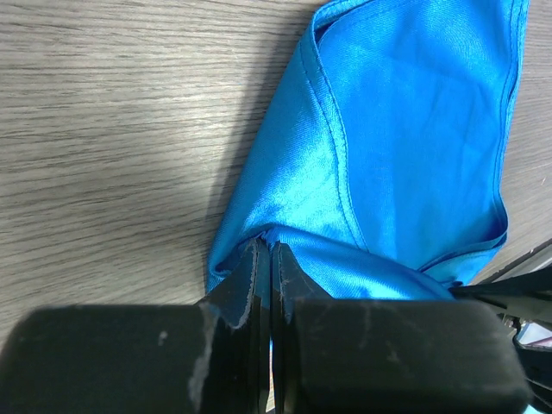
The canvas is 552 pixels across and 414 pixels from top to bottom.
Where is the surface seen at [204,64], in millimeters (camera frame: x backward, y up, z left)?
(-116, 50, 25)

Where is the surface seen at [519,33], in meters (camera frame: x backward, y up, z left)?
(-0.215, 0.113, -0.156)

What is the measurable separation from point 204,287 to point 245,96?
0.08 meters

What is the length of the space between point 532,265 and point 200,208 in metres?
0.45

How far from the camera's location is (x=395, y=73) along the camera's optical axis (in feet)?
0.56

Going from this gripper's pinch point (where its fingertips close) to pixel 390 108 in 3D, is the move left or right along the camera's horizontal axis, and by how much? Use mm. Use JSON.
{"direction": "right", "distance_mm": 63}

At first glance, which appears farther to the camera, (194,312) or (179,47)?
(179,47)

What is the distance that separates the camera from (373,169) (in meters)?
0.19

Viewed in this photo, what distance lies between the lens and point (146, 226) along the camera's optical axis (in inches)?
4.90

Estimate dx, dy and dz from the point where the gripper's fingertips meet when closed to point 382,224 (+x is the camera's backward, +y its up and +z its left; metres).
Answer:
(-0.063, 0.008, -0.070)

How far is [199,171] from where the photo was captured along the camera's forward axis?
0.422 ft

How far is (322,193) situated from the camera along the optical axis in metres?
0.16

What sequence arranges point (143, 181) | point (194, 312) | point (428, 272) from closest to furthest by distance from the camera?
point (194, 312) < point (143, 181) < point (428, 272)

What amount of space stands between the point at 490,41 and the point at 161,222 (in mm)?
221

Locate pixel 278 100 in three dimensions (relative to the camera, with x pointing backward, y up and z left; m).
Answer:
(-0.132, 0.042, -0.001)

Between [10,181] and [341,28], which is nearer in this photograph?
[10,181]

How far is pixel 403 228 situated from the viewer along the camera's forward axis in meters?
0.23

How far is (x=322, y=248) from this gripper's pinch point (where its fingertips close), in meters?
0.04

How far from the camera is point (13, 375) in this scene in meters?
0.03

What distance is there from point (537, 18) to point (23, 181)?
0.996ft

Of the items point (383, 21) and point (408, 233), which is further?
point (408, 233)

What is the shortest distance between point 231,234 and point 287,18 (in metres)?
0.09

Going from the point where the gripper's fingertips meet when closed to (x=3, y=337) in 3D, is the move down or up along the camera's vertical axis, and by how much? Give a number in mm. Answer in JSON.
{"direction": "down", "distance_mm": 24}

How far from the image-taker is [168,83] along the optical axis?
0.11 metres

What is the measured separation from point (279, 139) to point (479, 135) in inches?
7.13

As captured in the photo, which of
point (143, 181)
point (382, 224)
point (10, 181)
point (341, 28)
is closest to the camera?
point (10, 181)

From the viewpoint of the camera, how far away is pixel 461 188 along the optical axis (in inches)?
9.95
